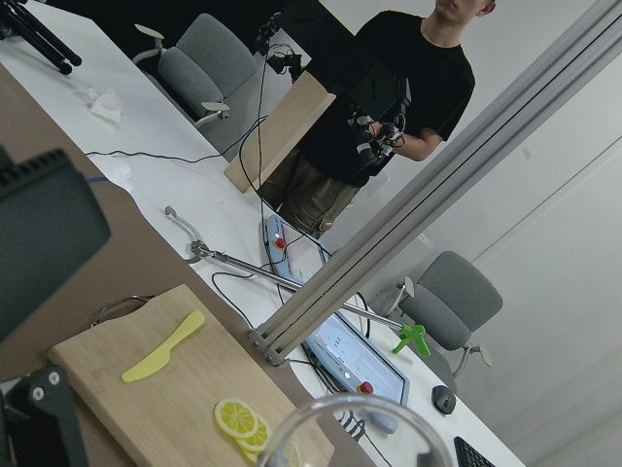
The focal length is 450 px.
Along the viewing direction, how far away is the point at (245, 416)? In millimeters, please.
573 mm, roughly.
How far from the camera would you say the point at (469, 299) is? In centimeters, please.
Maybe 238.2 cm.
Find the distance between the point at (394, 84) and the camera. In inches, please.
Close to 46.2 in.
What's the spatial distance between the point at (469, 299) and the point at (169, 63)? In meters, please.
I get 2.013 m.
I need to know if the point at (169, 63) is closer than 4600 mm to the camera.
Yes
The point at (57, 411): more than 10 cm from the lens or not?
Yes
